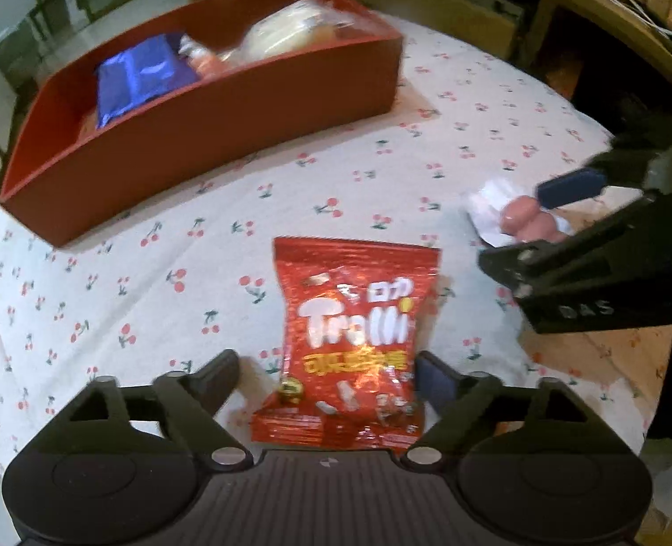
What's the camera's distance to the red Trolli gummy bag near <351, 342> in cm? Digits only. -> 14.1
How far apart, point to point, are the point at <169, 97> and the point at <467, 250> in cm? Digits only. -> 18.8
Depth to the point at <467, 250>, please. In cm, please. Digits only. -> 18.2
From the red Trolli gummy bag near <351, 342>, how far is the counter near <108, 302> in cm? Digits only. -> 15.0
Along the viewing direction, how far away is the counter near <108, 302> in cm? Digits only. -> 16.8
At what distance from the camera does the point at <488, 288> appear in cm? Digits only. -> 17.2
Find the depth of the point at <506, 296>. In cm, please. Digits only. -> 17.0
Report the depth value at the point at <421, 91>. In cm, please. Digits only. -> 24.3
